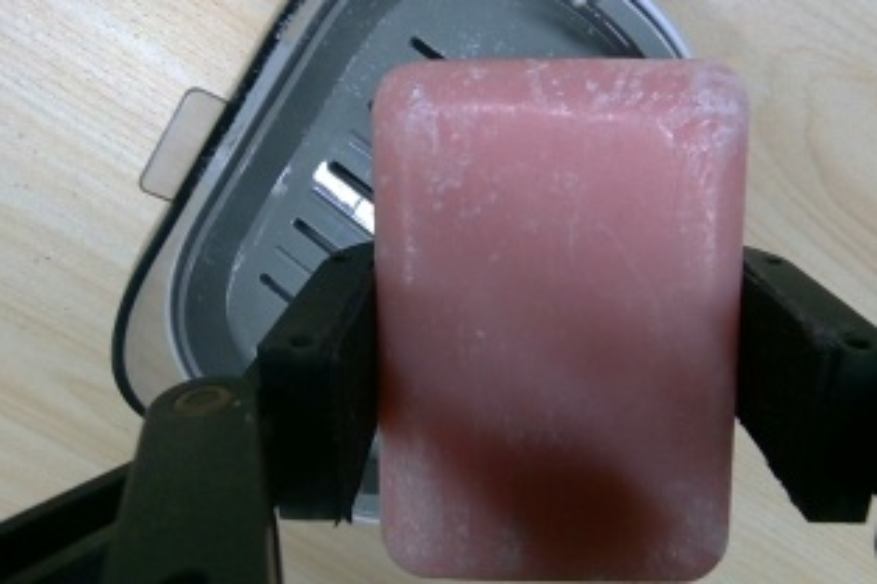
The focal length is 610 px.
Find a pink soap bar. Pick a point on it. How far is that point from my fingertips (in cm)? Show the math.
Where the fingertips would meet: at (547, 283), depth ≈ 11.2 cm
Pink soap bar: at (559, 166), depth ≈ 7.8 cm
Ahead = object depth - fingertip depth = 7.8 - 11.2 = -3.4 cm
Right of the fingertips ≈ -0.1 cm
Down from the fingertips ≈ -1.7 cm
Straight-line distance = √(ahead² + right² + down²) = √((-3.4)² + (-0.1)² + (-1.7)²) = 3.8 cm
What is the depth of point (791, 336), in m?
0.076
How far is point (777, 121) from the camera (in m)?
0.165
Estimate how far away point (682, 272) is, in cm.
7.9
